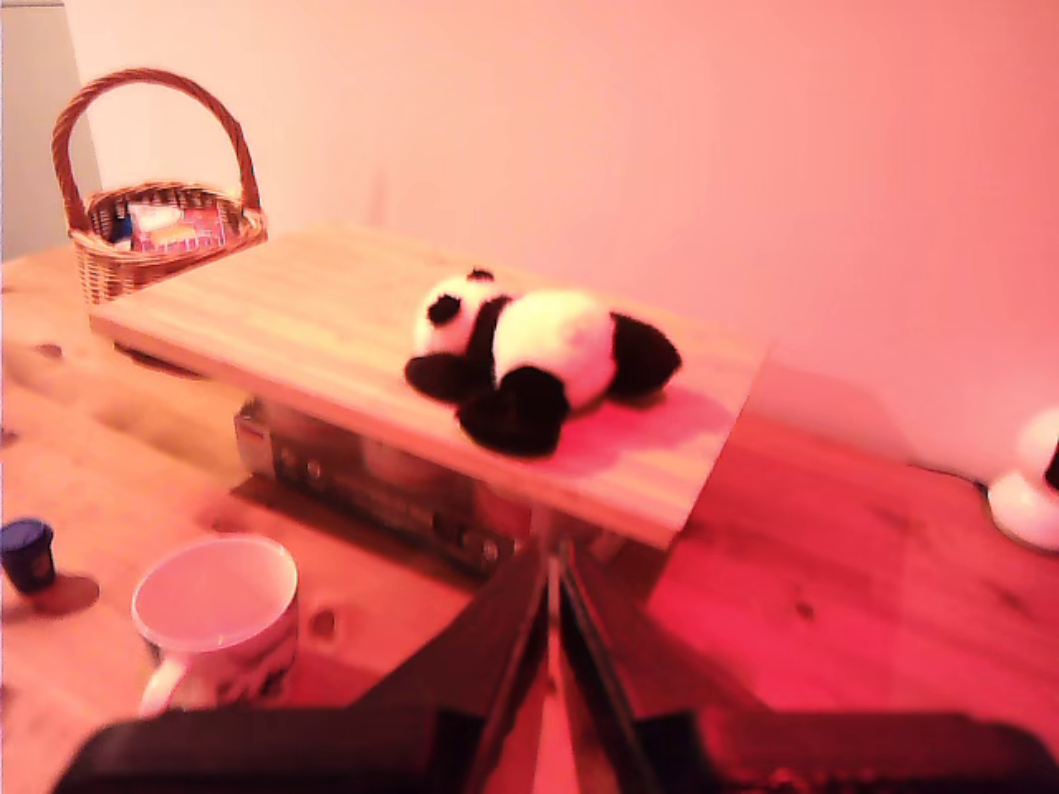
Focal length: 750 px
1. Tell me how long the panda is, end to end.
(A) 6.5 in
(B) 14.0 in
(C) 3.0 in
(A) 6.5 in
